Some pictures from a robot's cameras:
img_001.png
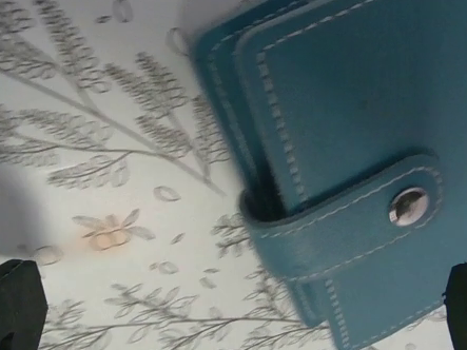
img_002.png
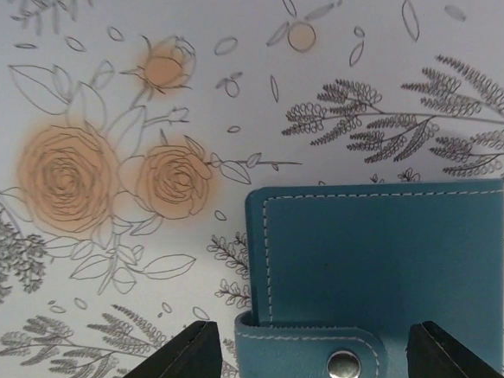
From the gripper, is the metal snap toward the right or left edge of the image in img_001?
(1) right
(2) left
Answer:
1
